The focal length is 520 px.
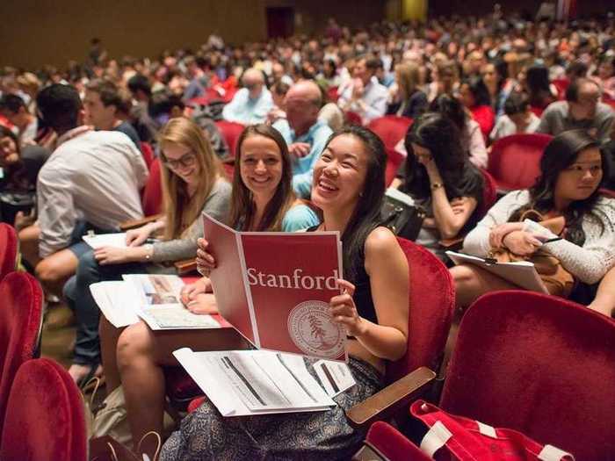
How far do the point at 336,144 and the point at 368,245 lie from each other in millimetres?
329

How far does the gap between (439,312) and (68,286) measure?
179cm

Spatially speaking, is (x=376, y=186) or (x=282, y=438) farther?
(x=376, y=186)

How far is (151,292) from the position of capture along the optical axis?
200cm

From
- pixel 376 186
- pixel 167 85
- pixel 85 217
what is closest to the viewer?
pixel 376 186

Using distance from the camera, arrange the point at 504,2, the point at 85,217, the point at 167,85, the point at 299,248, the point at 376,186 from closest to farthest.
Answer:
the point at 299,248
the point at 376,186
the point at 85,217
the point at 167,85
the point at 504,2

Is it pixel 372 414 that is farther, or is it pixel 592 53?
pixel 592 53

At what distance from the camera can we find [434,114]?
256 cm

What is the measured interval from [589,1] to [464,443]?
22793mm

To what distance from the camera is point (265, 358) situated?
152 centimetres

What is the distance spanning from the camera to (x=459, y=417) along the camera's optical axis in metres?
1.27

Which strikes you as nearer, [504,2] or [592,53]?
[592,53]

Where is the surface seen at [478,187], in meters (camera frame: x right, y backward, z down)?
(0.85, -2.58, -0.21)

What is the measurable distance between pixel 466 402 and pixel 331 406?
0.35 meters

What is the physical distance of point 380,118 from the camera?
13.3ft

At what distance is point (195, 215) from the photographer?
228 cm

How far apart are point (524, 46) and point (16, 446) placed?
9.21m

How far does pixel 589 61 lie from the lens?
7508 millimetres

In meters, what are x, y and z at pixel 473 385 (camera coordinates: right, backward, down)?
(0.43, -1.32, 0.40)

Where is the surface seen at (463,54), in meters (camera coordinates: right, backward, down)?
(2.89, -9.59, -3.26)

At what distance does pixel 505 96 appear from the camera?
5156 millimetres

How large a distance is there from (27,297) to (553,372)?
1254 millimetres

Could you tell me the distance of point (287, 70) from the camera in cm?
939
